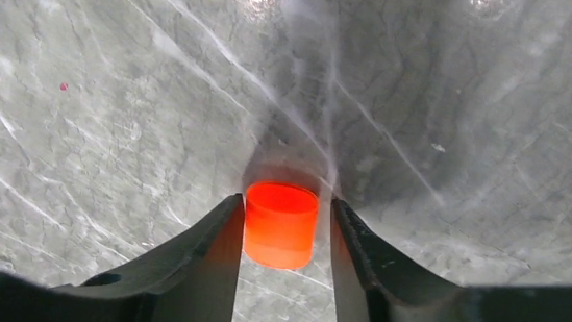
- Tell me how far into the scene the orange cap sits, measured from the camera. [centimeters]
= 13.9
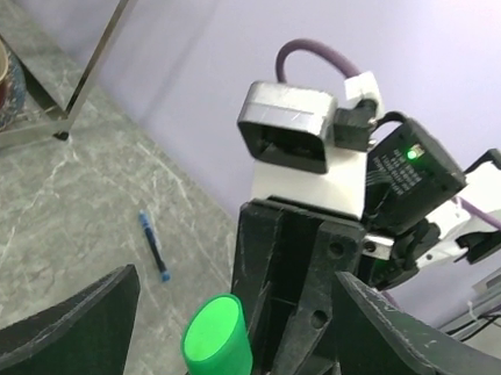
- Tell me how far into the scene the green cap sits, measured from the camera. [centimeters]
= 13.8
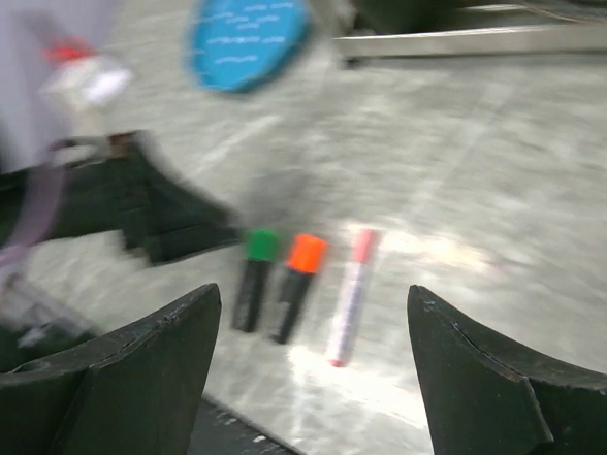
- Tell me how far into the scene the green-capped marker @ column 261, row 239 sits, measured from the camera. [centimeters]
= 40.8
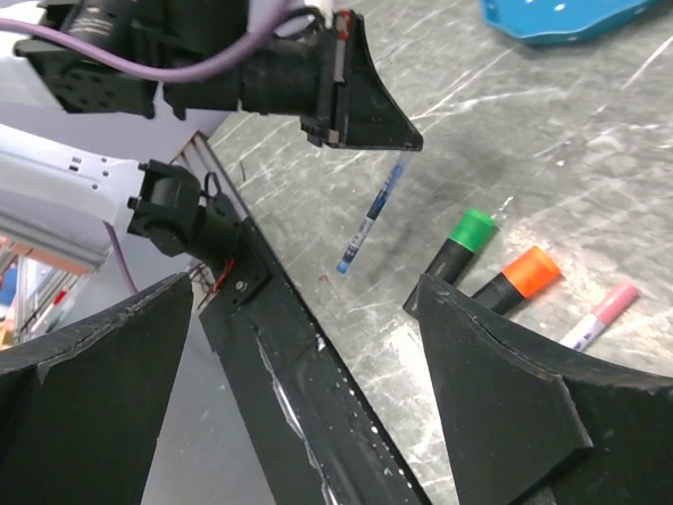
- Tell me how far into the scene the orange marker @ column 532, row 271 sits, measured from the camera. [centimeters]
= 32.8
